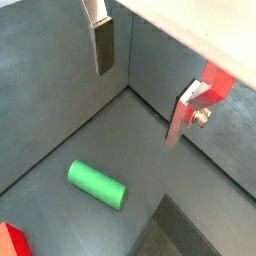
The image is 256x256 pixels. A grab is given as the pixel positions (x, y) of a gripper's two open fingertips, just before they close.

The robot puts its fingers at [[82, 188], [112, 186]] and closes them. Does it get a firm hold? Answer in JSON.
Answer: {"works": false, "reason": "too_narrow"}

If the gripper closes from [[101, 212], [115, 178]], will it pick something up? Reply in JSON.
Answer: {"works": true}

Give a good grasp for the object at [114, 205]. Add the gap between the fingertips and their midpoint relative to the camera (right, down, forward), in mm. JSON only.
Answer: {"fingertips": [[90, 205], [104, 171]], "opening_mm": 53, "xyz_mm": [-50, 80, 284]}

